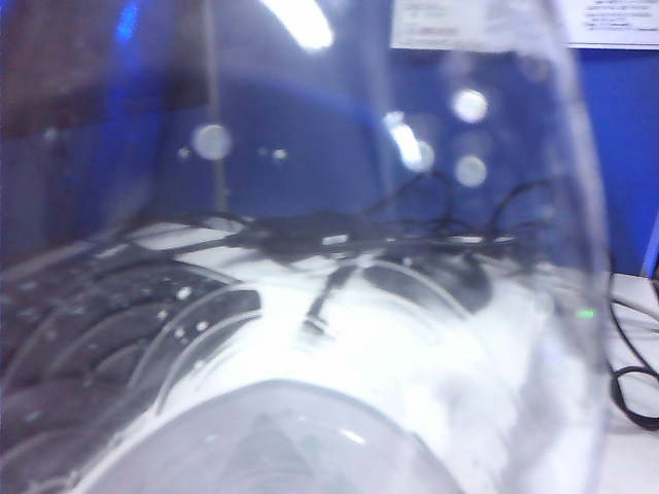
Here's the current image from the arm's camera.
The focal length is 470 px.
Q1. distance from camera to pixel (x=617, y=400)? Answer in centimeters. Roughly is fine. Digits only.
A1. 32

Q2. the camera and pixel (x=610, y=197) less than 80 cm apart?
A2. yes

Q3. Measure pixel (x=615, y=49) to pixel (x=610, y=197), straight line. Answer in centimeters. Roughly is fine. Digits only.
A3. 15

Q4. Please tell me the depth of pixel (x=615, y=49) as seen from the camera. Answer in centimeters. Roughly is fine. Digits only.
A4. 47

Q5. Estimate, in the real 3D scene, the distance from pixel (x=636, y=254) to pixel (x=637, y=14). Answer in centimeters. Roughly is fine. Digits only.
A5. 24

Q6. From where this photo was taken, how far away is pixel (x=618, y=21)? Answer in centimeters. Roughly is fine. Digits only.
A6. 46

